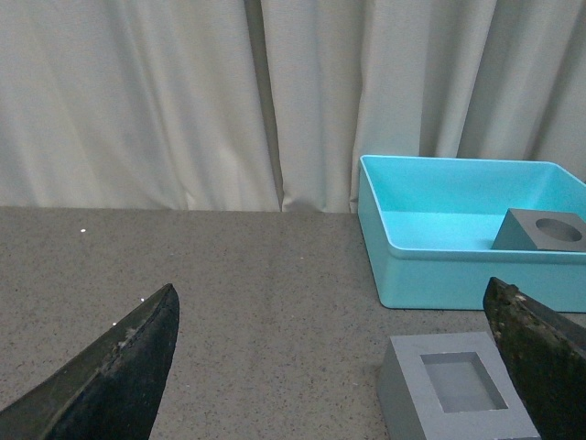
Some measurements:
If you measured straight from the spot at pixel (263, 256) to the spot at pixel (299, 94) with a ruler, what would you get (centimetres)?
23.3 cm or so.

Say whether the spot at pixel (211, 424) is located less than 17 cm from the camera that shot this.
no

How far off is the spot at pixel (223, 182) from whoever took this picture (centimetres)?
About 61.3 cm from the camera.

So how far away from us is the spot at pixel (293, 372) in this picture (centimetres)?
37.7 cm.

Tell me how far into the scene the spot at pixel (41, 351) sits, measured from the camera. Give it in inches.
Approximately 15.4 in.

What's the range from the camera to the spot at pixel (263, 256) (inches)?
The spot at pixel (263, 256) sits about 21.1 in away.

